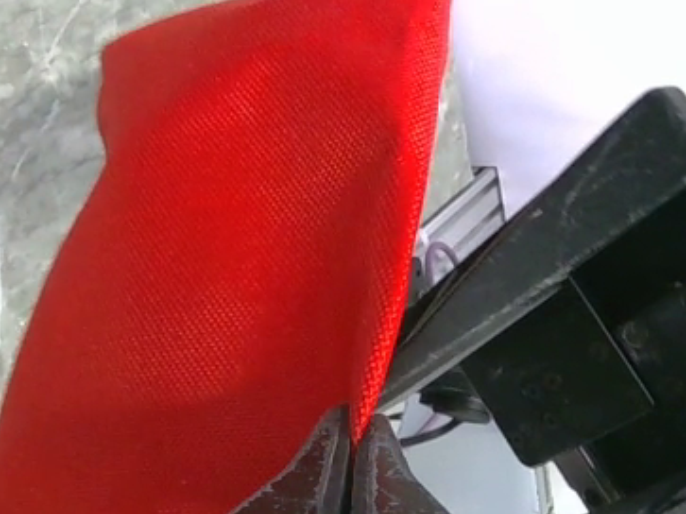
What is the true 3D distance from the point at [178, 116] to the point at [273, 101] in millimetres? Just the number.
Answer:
24
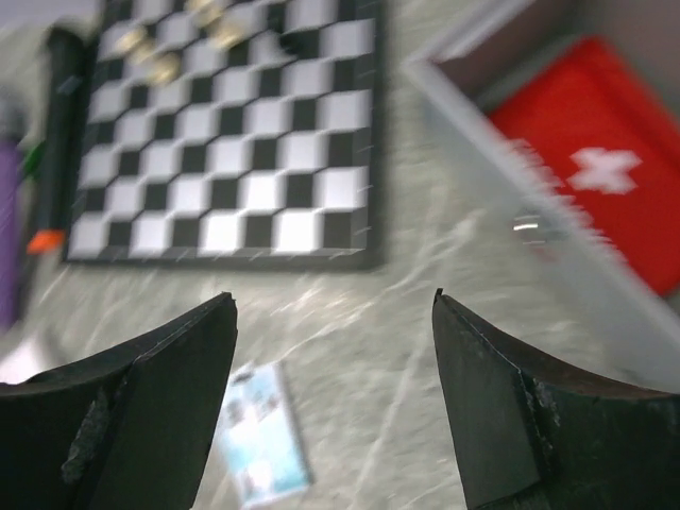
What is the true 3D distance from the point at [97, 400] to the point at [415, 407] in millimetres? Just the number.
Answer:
292
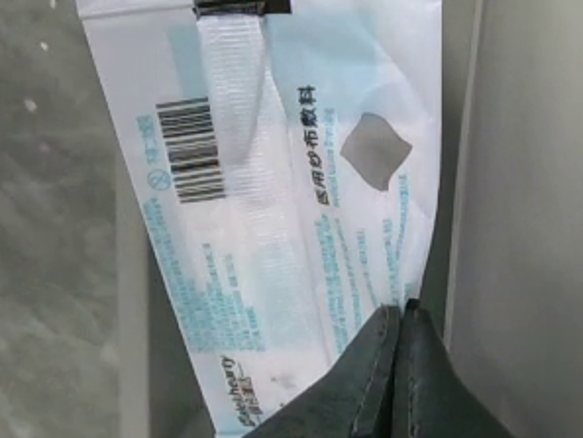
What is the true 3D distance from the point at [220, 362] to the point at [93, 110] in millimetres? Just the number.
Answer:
78
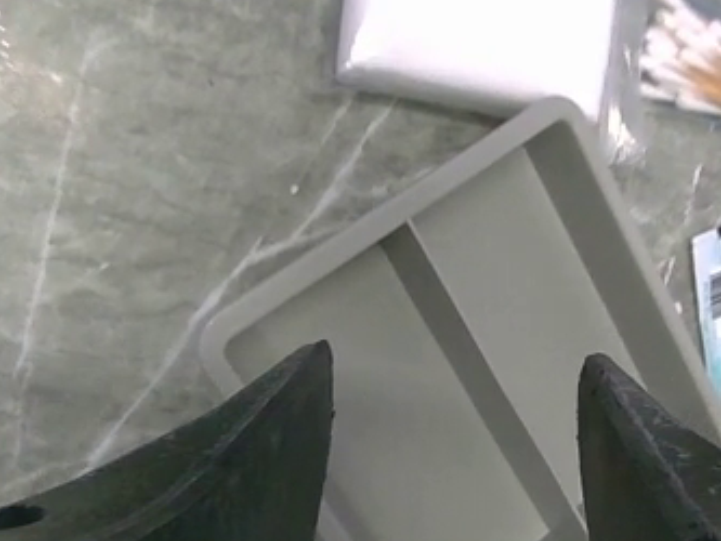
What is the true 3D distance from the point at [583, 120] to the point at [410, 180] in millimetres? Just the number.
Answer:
62
